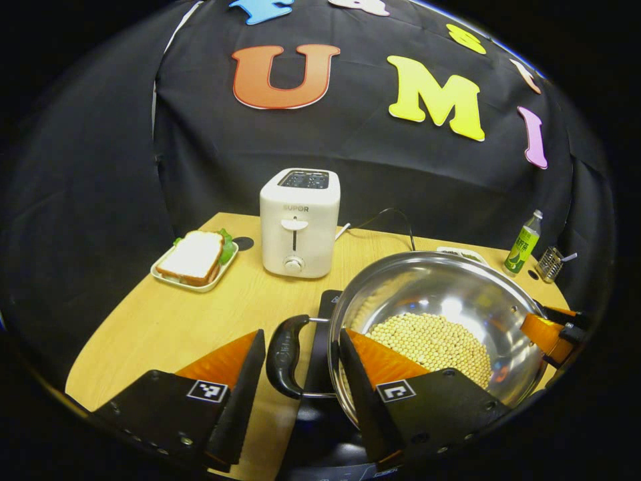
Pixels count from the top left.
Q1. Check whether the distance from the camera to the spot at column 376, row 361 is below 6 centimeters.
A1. no

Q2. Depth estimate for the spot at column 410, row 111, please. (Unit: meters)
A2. It's roughly 0.498 meters from the lens.

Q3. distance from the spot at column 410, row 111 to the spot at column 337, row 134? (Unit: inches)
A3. ~9.9 inches

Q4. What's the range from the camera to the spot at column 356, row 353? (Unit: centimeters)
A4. About 10.3 centimeters.

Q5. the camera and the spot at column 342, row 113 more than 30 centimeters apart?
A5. yes

